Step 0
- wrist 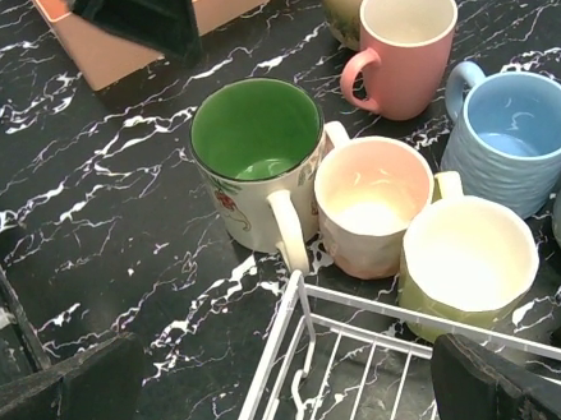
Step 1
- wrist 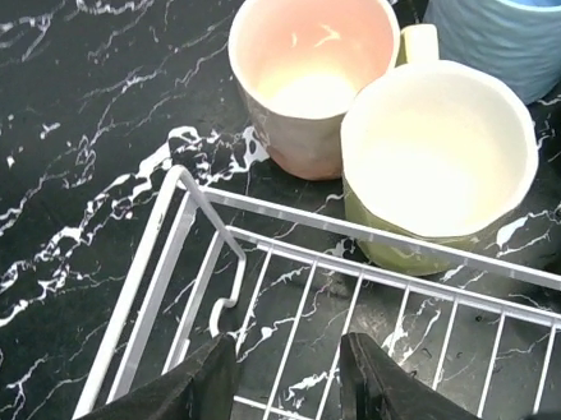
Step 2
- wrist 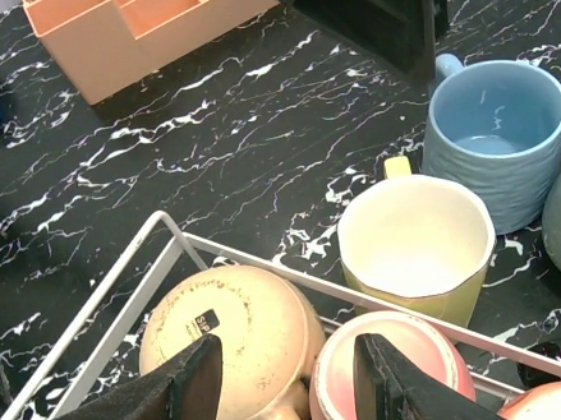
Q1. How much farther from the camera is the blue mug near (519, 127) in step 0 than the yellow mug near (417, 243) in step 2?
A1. 15.1cm

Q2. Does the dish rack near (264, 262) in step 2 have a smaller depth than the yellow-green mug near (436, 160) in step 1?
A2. no

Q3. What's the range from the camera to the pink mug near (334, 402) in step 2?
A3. ~20.1cm

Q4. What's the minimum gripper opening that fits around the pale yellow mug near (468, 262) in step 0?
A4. ~8.3cm

